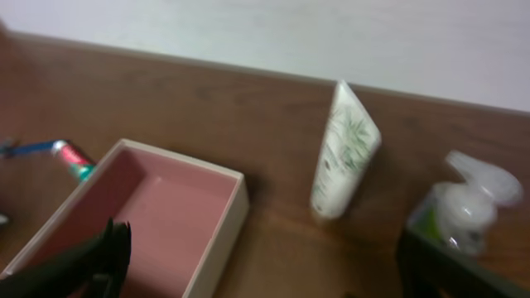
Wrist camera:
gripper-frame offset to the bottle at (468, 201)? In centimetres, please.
right 18.8; down 7.5; forward 13.1
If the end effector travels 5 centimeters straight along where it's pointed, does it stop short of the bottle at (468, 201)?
Yes
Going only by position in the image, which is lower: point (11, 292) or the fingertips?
Point (11, 292)
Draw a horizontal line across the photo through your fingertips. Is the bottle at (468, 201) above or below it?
Above
